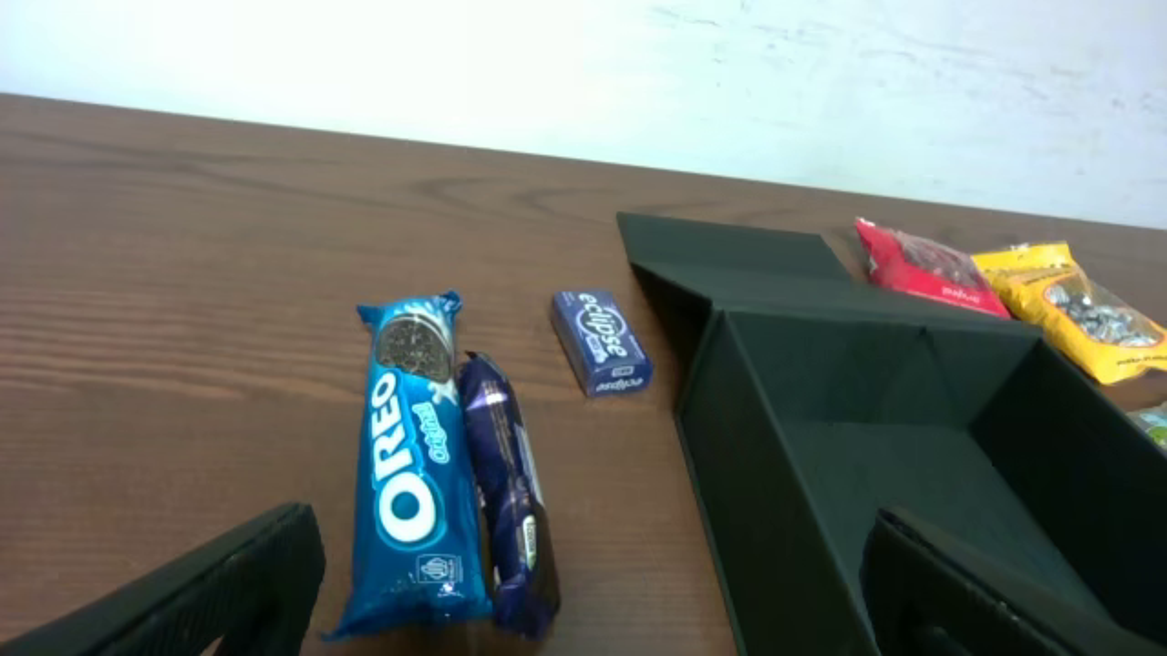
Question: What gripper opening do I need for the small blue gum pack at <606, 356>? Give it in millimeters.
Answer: 41 mm

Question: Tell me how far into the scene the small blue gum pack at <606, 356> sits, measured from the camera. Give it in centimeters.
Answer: 33.9 cm

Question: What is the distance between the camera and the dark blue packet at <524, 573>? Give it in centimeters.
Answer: 22.3 cm

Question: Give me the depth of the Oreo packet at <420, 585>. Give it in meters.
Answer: 0.209 m

